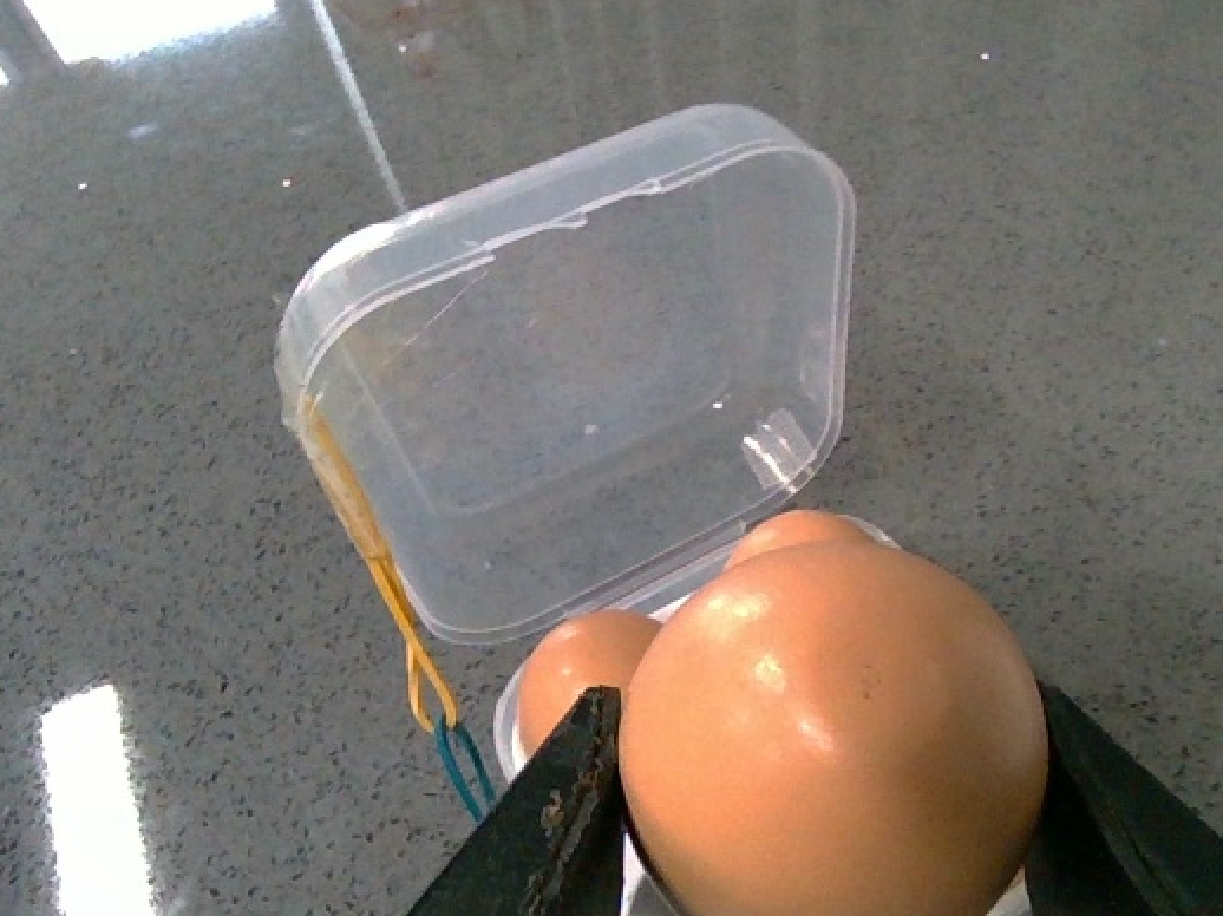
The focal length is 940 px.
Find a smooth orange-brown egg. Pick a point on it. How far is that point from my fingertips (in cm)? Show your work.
Where the fingertips would meet: pixel (798, 720), depth ≈ 10.0 cm
Smooth orange-brown egg: pixel (834, 735), depth ≈ 7.6 cm
Ahead = object depth − fingertip depth = 7.6 − 10.0 = -2.4 cm
Right of the fingertips ≈ 0.1 cm
Down from the fingertips ≈ -0.4 cm
Total distance = √(ahead² + right² + down²) = √((-2.4)² + 0.1² + (-0.4)²) = 2.4 cm
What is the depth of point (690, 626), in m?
0.087
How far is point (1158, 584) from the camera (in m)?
0.249
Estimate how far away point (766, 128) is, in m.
0.153
